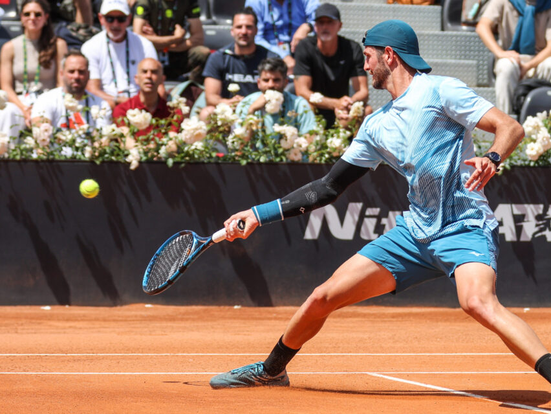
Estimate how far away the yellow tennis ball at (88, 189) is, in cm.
1690.6
